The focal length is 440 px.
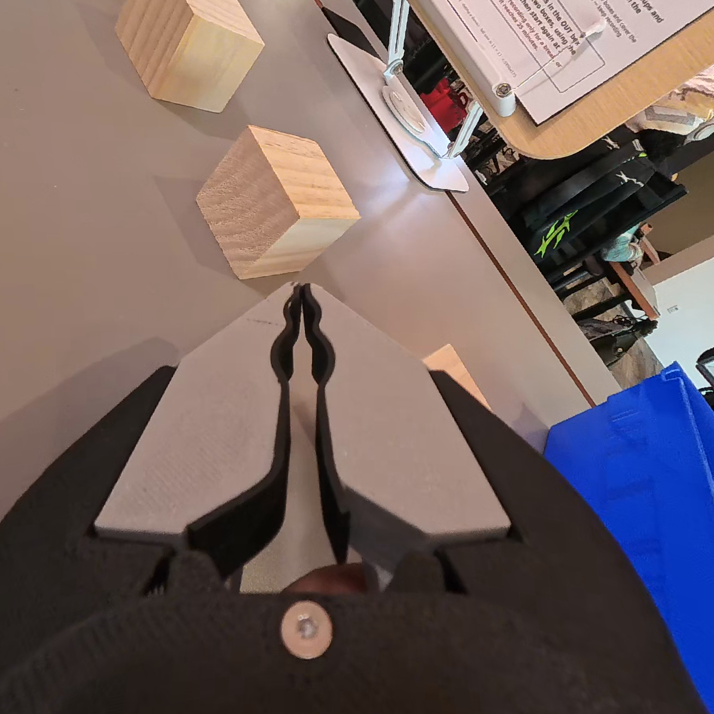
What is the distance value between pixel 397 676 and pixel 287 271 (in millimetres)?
209

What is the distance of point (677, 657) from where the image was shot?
5.9 cm

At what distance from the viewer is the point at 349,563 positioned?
177mm

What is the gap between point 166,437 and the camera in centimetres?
7.6

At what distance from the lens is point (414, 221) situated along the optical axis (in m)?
0.41

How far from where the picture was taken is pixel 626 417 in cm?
33.2

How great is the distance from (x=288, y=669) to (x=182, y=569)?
0.02 metres

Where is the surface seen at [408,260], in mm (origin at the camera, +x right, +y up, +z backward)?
(40, 82, -362)

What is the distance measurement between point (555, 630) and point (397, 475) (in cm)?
2.7

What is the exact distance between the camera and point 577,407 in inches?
19.25

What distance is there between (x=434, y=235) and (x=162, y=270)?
312 mm

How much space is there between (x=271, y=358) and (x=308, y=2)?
0.60m

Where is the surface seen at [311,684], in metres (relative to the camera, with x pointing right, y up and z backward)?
(-0.005, -0.034, -0.048)

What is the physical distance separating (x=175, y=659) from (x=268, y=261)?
0.18m

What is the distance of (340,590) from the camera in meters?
0.15

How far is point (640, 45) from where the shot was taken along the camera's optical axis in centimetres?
37.5

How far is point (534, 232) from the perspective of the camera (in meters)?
1.71

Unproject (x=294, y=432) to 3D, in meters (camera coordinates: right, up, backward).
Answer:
(-0.028, -0.032, -0.193)
